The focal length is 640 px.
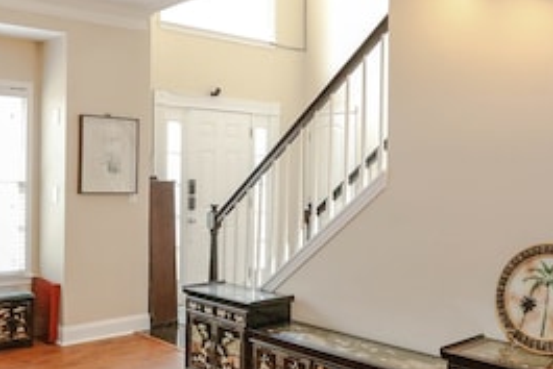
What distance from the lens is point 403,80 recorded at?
357 cm

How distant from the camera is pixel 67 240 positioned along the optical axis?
5062 mm

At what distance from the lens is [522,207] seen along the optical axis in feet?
10.4

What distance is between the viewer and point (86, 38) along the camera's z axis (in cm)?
510

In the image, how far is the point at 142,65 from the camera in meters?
5.48

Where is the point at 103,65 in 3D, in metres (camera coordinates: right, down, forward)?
(-1.48, -1.01, 5.22)

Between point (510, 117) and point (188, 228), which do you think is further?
point (188, 228)

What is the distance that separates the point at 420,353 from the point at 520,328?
24.3 inches

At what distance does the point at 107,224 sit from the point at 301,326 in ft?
7.06

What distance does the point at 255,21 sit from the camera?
23.5 feet

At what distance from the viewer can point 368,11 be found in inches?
265

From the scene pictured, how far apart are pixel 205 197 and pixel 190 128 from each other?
2.43 feet

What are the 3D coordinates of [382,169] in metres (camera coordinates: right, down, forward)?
(0.58, -0.09, 3.71)

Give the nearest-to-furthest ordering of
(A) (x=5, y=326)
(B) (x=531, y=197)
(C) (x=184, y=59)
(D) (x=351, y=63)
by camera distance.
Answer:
(B) (x=531, y=197) < (D) (x=351, y=63) < (A) (x=5, y=326) < (C) (x=184, y=59)

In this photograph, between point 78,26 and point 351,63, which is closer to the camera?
point 351,63

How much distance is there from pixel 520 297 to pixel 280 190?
1724 mm

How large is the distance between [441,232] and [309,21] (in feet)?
15.3

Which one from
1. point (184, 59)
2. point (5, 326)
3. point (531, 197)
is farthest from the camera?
point (184, 59)

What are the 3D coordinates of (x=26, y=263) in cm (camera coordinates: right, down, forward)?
(-221, 70, 537)

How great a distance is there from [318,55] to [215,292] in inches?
157

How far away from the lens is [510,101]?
3198 millimetres

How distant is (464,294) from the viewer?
335cm

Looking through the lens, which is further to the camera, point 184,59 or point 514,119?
point 184,59
